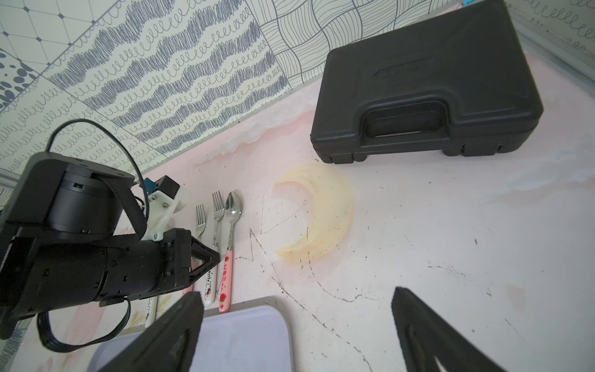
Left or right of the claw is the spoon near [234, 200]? Left
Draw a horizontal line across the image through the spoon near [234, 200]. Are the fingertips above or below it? Below
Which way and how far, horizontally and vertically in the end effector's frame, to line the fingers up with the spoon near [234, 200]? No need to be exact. Left by 11 cm; down by 11 cm
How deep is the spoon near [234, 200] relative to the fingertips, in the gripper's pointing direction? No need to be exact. 26 cm
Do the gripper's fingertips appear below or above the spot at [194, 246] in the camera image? Below
